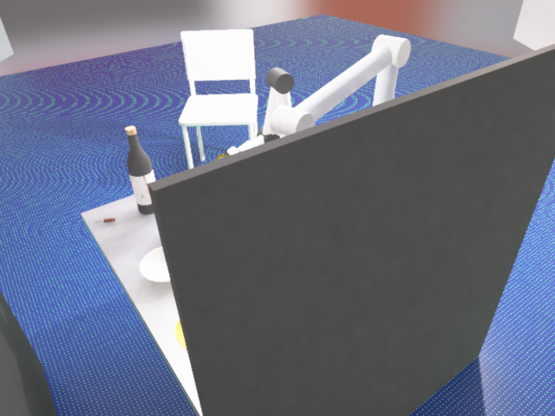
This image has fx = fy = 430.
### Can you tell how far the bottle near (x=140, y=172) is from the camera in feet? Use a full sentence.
The camera is separated from the bottle near (x=140, y=172) by 4.5 feet.

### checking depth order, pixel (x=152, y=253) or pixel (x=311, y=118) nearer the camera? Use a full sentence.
Comparing pixel (x=152, y=253) and pixel (x=311, y=118), the smaller distance from the camera belongs to pixel (x=311, y=118).

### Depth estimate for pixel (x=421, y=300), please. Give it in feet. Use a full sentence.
Pixel (x=421, y=300) is at a depth of 3.6 feet.

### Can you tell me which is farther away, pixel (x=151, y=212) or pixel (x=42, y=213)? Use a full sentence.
Measured from the camera, the farther of pixel (x=151, y=212) and pixel (x=42, y=213) is pixel (x=42, y=213).

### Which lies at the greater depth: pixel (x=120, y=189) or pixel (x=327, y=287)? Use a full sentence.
For pixel (x=120, y=189) versus pixel (x=327, y=287), the deeper object is pixel (x=120, y=189).

